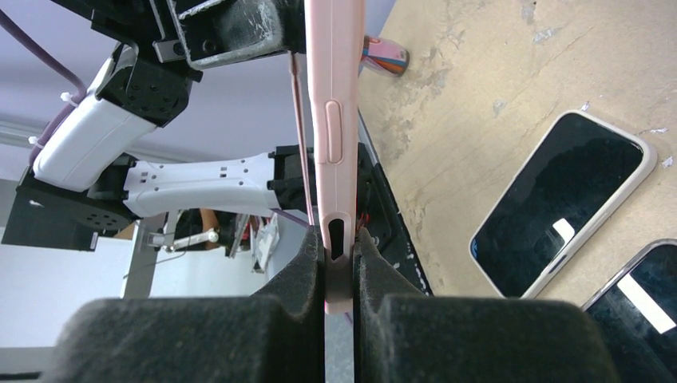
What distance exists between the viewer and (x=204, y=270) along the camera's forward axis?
113.12 inches

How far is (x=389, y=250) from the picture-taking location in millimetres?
458

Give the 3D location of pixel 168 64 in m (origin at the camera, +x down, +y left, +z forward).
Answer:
(-0.102, 0.135, 0.263)

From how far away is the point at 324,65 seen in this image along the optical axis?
83 millimetres

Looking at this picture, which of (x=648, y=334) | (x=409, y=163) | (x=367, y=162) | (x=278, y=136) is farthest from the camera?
(x=278, y=136)

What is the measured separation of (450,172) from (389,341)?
0.37m

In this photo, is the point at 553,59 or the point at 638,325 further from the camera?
the point at 553,59

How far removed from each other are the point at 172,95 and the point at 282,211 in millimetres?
222

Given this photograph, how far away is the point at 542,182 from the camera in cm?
27.1

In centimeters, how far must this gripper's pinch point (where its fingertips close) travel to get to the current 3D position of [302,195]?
30.4

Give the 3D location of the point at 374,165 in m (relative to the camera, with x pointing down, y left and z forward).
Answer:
(-0.049, -0.045, 0.543)

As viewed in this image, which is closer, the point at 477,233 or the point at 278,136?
the point at 477,233

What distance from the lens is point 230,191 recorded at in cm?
44.9

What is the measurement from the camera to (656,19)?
0.750ft

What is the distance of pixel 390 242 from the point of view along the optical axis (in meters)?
0.46

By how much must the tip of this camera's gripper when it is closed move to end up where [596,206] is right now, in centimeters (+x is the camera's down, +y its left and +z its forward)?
(-0.9, -17.2, 8.2)

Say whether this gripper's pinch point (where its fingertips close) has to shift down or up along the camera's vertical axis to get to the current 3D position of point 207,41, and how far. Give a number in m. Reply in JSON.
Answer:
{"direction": "up", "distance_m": 0.087}

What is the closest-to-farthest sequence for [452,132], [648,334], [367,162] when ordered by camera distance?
[648,334] < [452,132] < [367,162]

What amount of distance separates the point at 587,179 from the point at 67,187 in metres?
0.51

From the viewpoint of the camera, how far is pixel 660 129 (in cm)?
21.6

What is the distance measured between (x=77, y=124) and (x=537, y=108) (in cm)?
42.0

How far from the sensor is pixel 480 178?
34.5cm

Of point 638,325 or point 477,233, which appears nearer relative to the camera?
point 638,325

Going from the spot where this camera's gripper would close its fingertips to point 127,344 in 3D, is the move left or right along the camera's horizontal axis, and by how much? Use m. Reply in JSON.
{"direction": "left", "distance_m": 0.019}

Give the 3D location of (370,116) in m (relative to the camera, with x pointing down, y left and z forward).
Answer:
(-0.135, -0.043, 0.585)

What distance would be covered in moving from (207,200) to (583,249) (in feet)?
1.36

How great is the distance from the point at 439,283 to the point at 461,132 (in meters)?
0.17
